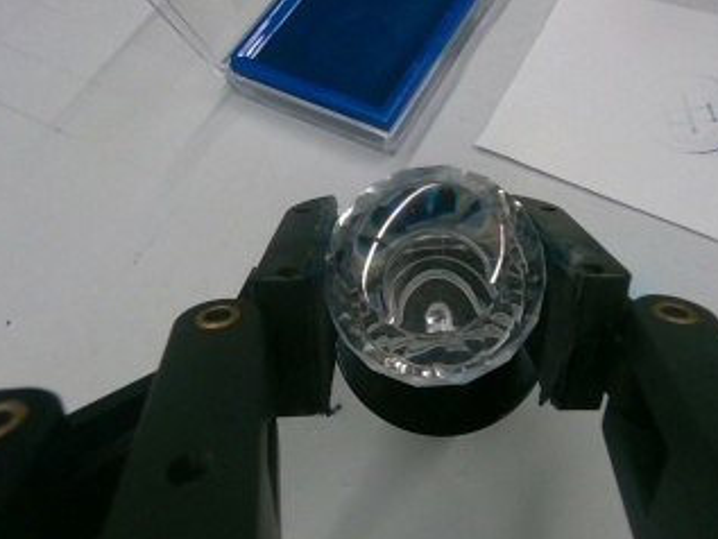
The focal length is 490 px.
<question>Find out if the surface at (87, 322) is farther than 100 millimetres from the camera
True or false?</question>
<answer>true</answer>
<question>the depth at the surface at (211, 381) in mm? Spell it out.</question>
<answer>sixty-six millimetres</answer>
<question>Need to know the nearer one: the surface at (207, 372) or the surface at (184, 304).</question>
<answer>the surface at (207, 372)</answer>
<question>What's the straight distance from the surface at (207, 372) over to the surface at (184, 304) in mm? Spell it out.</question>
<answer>one hundred thirty-six millimetres</answer>
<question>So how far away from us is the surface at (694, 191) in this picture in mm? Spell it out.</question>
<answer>one hundred seventy-four millimetres</answer>
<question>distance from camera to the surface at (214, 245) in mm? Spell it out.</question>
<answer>two hundred three millimetres</answer>
